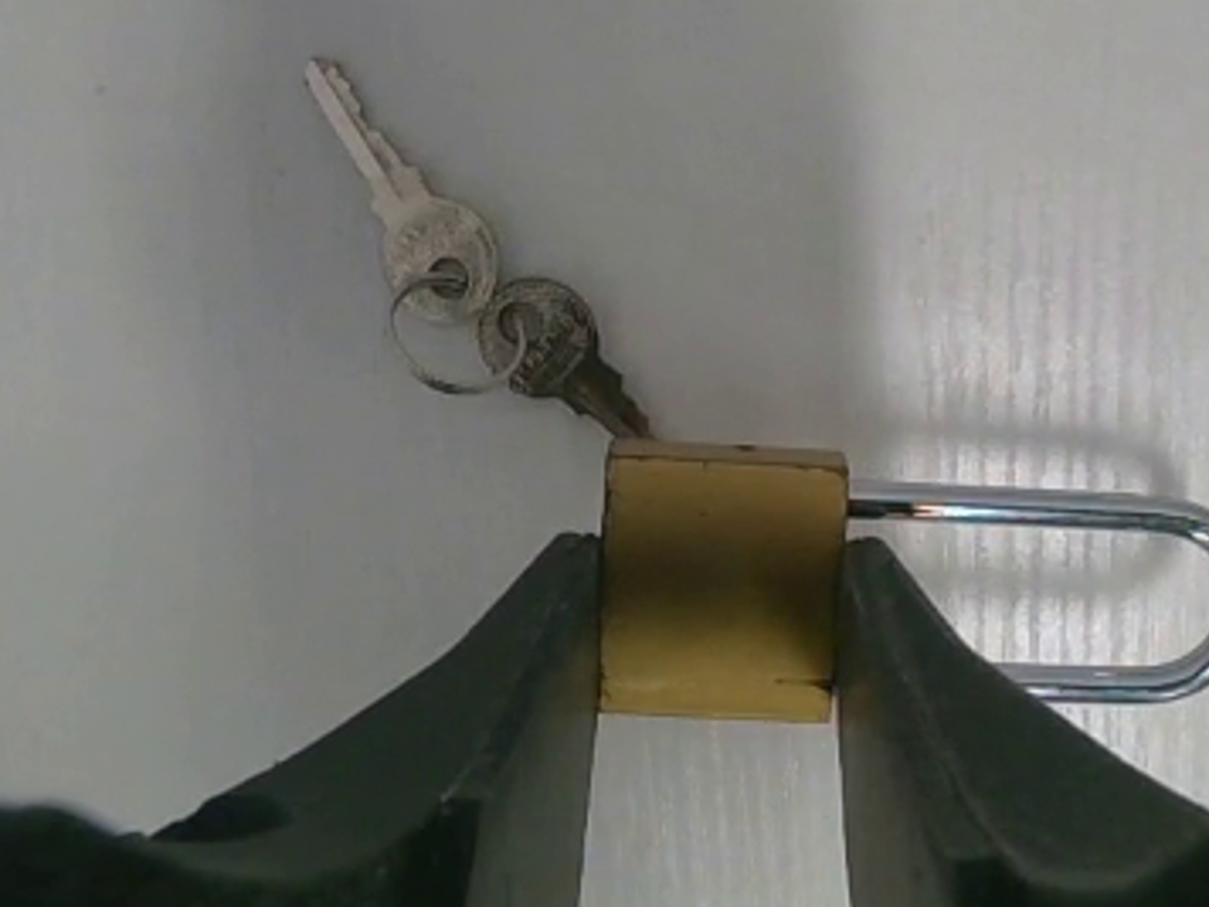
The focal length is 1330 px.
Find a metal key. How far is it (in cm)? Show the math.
Pixel: (541, 321)
Edges: (516, 391), (600, 348)
Size in the image = √((600 - 516)² + (391 - 348)²) = 94 px
Real size ≈ 1.2 cm
Depth = focal length · real size / size in the image = 1330 · 1.2 / 94 = 17.0 cm
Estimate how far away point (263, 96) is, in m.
0.158
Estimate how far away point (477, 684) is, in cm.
9.9
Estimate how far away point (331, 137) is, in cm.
15.8
